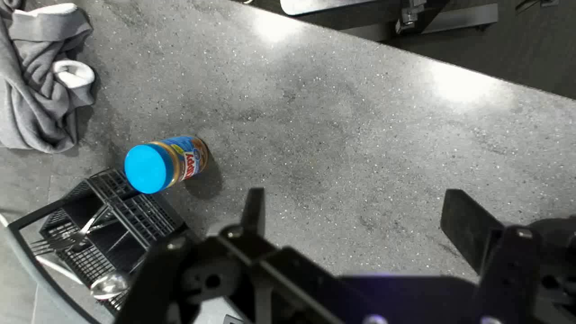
Is the strip of image to the left of the blue-lidded jar narrower than the strip to its right?
(A) yes
(B) no
A
Moving the basket located at column 140, row 213 which way, left or right, would make it more off-centre in the picture?
(A) right
(B) left
B
